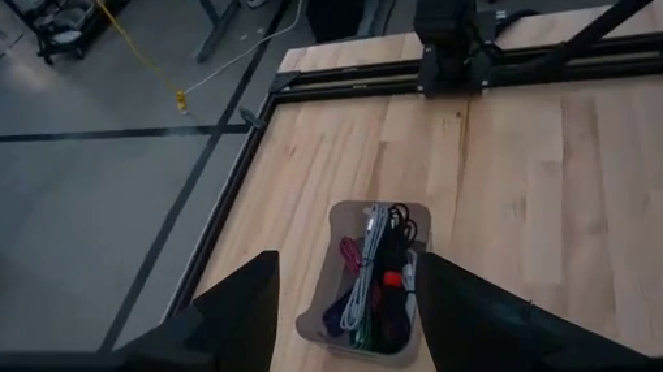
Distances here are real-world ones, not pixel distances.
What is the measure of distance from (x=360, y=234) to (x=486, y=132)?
27.0cm

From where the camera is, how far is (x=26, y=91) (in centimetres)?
368.3

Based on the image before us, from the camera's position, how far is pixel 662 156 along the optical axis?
0.571m

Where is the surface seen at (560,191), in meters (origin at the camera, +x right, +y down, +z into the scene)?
(0.312, 0.008, 0.584)

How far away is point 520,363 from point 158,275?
6.705 feet

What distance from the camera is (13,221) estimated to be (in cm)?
254.0

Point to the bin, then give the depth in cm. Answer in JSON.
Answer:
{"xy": [328, 318], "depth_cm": 56.3}

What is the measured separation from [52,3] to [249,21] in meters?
2.100

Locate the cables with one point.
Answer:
(365, 280)

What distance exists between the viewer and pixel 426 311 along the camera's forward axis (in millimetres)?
97

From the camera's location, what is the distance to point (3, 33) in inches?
179.38

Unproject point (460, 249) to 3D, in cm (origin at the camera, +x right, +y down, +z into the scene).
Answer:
(17.5, 8.6, 57.8)

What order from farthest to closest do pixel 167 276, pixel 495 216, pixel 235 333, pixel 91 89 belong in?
1. pixel 91 89
2. pixel 167 276
3. pixel 495 216
4. pixel 235 333

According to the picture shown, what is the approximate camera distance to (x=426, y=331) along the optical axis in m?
0.095

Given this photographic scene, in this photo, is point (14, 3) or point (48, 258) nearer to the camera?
point (48, 258)

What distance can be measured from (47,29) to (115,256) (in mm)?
2844

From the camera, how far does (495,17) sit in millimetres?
809

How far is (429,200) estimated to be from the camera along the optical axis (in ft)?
2.104

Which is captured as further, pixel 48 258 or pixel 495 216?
pixel 48 258
